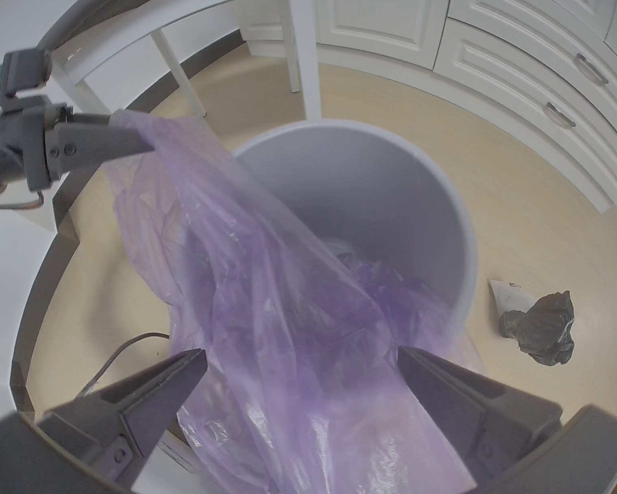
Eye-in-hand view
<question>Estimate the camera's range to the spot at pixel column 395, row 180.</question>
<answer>Approx. 19 cm</answer>
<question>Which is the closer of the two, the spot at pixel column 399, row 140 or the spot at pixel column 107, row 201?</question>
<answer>The spot at pixel column 399, row 140</answer>
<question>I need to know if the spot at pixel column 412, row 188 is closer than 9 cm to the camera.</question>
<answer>No</answer>
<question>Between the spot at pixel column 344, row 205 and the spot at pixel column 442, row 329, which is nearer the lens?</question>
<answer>The spot at pixel column 442, row 329</answer>
